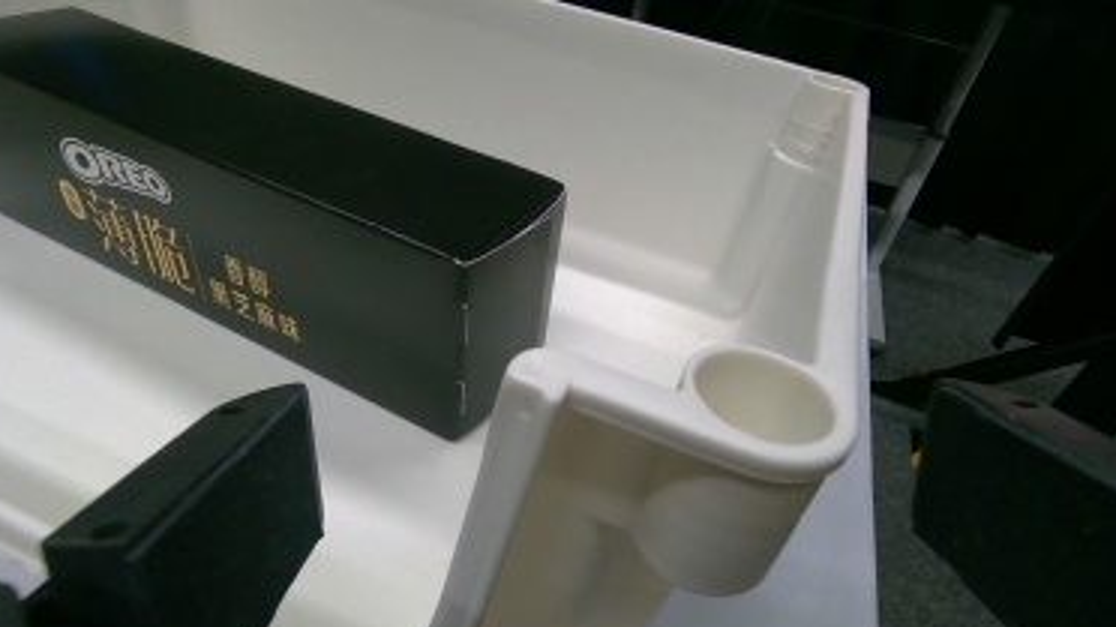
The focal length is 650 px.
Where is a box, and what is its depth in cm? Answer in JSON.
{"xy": [256, 211], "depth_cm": 15.1}
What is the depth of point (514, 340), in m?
0.166
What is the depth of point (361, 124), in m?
0.171
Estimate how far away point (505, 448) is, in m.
0.069
